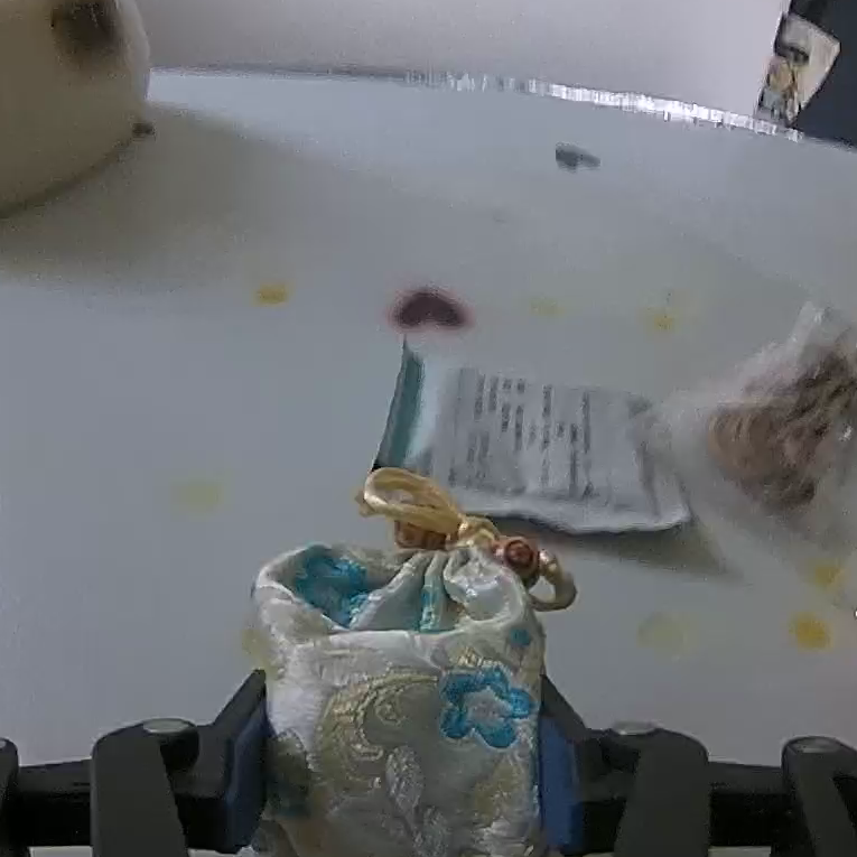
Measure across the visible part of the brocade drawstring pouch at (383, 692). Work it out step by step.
Actual span: about 4.3 cm
Edges: (264, 680), (540, 710)
Apparent span = sqrt((540 - 264)^2 + (710 - 680)^2) = 278 px
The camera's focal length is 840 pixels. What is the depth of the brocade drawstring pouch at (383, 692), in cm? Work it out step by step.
Depth = focal length * actual span / apparent span = 840 * 4.3 / 278 = 13.0 cm
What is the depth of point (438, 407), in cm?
27.5
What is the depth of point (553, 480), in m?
0.26
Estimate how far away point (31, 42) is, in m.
0.31
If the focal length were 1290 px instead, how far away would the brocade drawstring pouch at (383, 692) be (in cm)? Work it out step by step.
Depth = focal length * actual span / apparent span = 1290 * 4.3 / 278 = 20.0 cm
